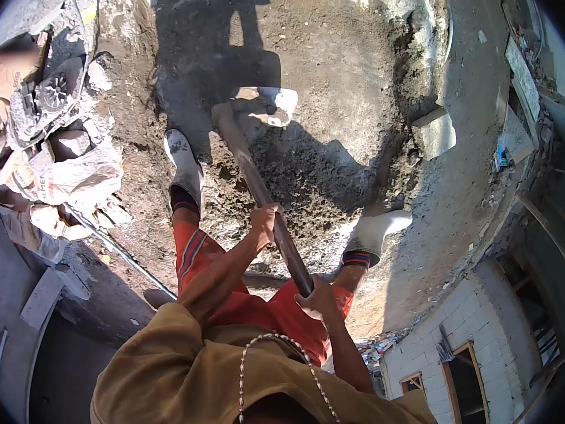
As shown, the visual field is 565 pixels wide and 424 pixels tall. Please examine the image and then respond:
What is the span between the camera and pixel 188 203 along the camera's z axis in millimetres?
654

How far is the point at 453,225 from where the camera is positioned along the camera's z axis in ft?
4.22

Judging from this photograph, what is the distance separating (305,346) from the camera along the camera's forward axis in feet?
1.58

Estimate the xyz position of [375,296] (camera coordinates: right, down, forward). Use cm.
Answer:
(81.4, 73.0, 167.3)

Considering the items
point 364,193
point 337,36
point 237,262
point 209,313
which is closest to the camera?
point 209,313

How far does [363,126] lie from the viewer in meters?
0.82

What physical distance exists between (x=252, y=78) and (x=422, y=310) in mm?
2891

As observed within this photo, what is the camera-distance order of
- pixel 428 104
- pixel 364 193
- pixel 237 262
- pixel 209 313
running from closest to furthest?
pixel 209 313
pixel 237 262
pixel 428 104
pixel 364 193

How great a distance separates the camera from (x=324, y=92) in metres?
0.73

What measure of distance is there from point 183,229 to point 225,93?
500 mm

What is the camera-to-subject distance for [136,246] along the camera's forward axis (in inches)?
35.75

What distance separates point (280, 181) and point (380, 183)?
1.508 ft

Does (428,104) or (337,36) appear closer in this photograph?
(337,36)

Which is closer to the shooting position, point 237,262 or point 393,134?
point 237,262

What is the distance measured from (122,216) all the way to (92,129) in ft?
1.32

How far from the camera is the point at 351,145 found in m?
0.88

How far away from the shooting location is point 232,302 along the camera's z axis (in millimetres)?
506

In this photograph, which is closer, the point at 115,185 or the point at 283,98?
the point at 283,98

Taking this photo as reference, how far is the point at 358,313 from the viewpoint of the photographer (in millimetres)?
1858

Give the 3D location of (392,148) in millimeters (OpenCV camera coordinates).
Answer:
(470, -267, 817)

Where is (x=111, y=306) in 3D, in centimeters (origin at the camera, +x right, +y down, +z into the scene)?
(-151.0, 84.9, 135.2)

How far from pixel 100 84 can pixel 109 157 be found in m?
0.29

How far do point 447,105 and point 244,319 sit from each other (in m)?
1.25
